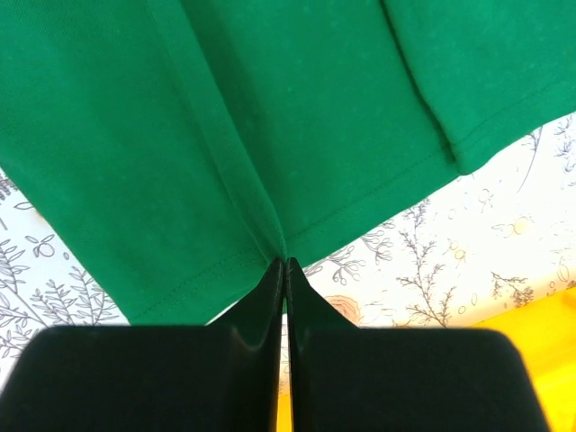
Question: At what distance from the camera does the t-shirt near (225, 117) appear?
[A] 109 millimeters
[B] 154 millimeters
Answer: [B] 154 millimeters

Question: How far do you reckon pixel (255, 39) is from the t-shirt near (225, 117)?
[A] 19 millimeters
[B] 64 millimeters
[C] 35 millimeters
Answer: [C] 35 millimeters

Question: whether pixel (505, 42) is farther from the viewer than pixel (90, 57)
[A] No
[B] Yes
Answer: [B] Yes

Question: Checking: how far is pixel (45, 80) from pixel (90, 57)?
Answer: 19 millimeters

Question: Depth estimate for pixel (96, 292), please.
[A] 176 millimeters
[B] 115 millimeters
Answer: [A] 176 millimeters

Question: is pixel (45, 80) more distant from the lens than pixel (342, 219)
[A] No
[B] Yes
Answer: [A] No

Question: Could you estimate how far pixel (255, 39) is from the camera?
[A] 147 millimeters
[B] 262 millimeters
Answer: [A] 147 millimeters

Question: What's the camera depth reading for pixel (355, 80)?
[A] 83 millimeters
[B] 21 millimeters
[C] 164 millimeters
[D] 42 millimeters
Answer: [C] 164 millimeters

